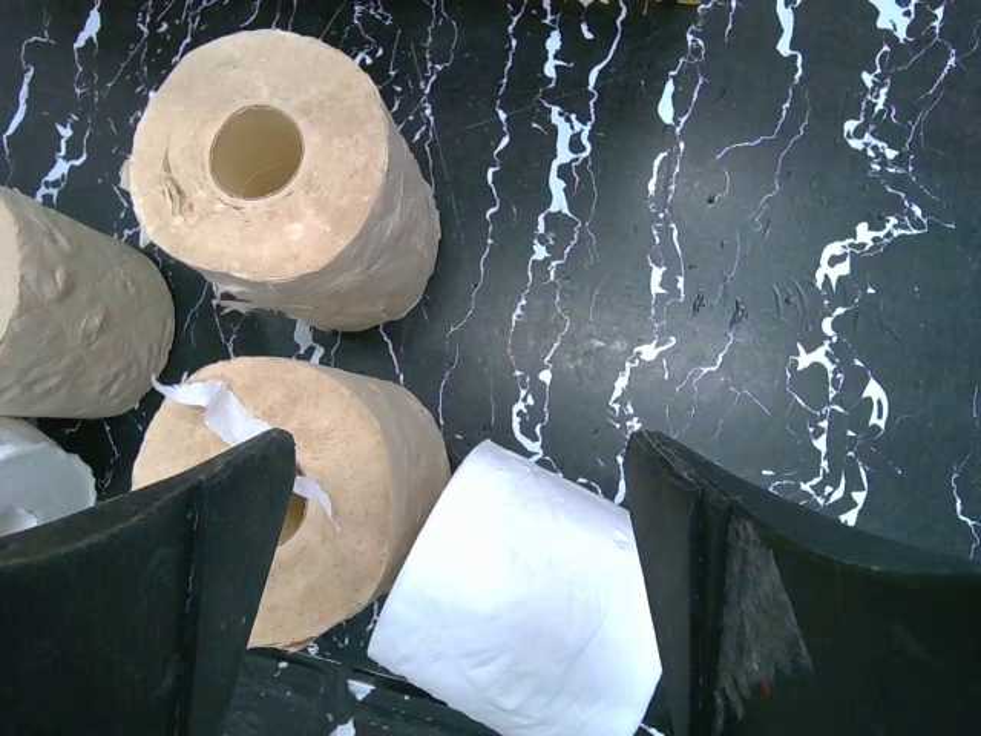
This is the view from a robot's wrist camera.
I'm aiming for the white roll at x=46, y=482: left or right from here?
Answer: Left.
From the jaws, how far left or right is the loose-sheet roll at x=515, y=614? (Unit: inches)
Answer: Right 0.7 in.
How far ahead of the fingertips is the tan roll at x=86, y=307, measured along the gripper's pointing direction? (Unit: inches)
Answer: 5.1 in.
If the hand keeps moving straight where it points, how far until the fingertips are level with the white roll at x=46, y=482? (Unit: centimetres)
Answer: 7.6 cm.
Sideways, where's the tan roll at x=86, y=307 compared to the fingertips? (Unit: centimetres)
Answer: Left 18.5 cm.
